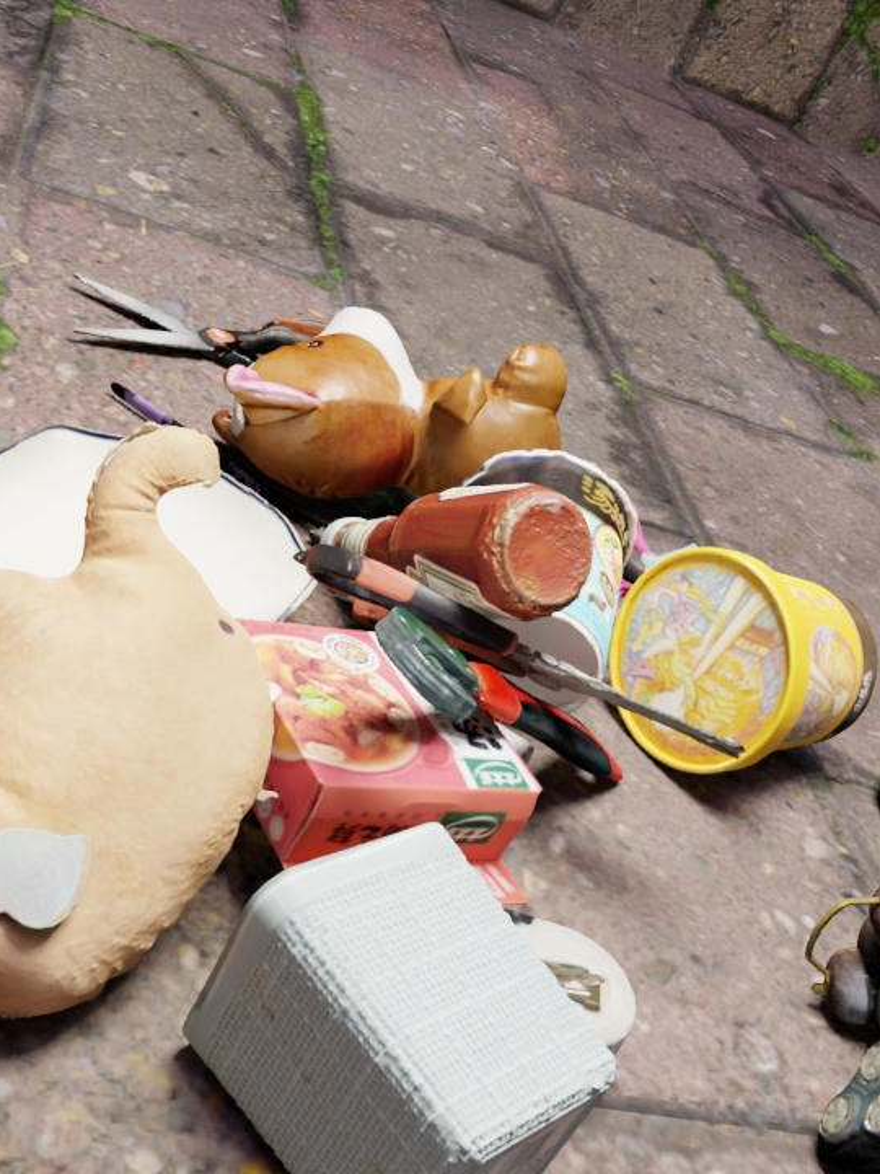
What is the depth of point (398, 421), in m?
0.790
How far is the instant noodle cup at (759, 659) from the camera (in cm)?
82.3
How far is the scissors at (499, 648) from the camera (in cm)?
69.3
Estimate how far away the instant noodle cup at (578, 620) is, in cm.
79.4
